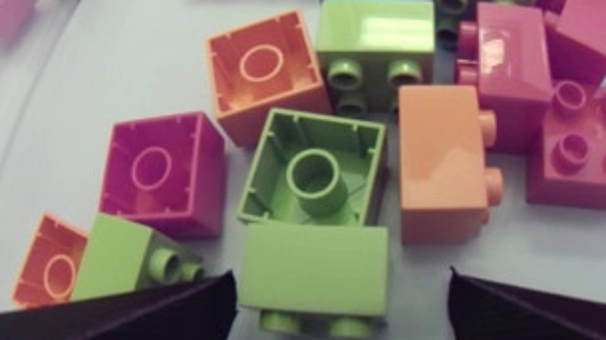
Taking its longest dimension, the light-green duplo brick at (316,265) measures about 31 millimeters.
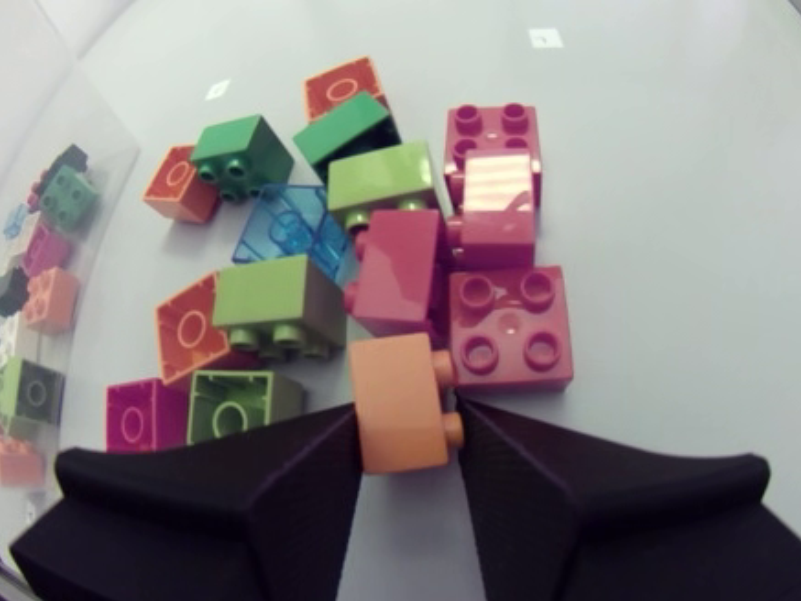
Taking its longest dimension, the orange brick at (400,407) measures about 32 millimeters.
